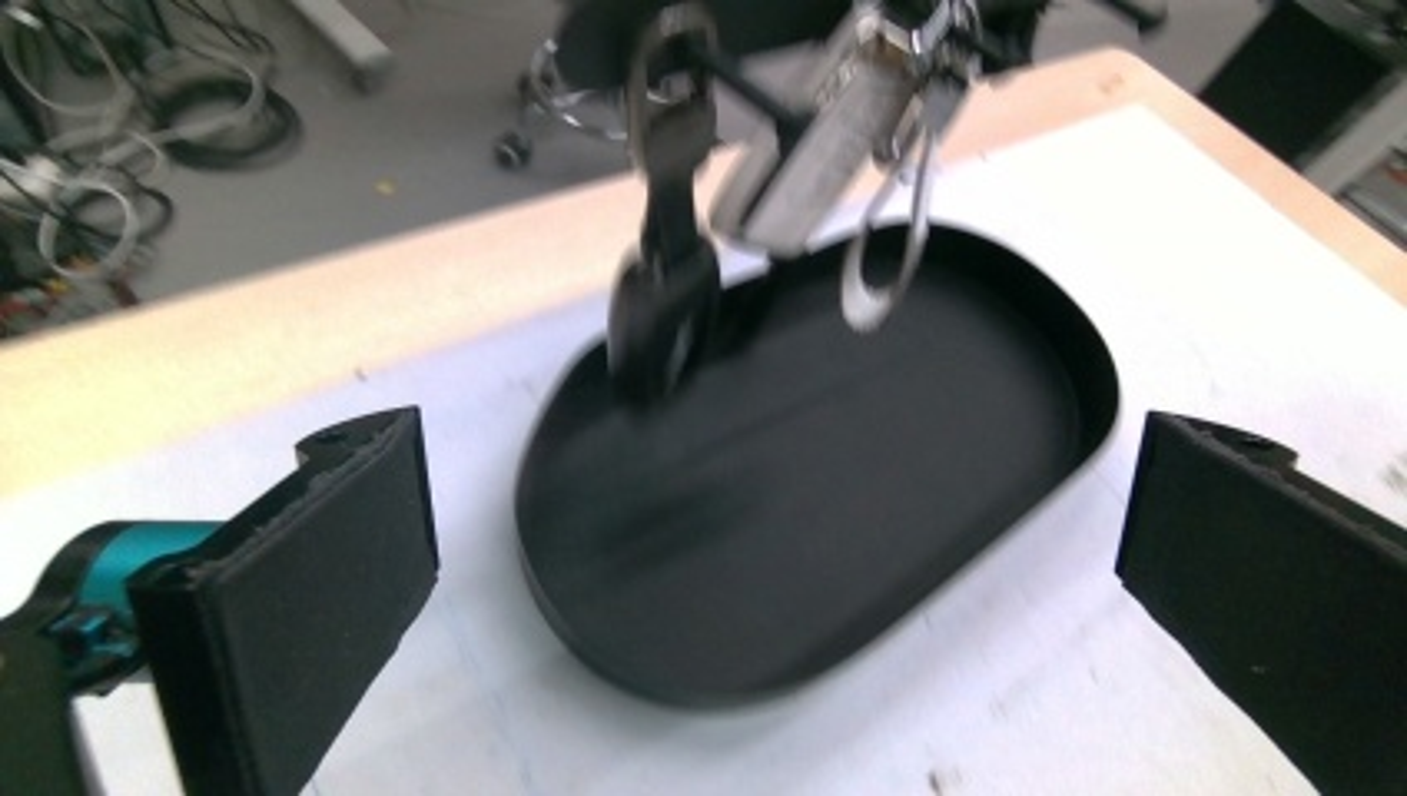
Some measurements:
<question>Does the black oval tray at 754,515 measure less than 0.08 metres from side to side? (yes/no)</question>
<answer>no</answer>
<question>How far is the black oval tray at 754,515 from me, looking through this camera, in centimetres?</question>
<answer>Around 28.9 centimetres.</answer>
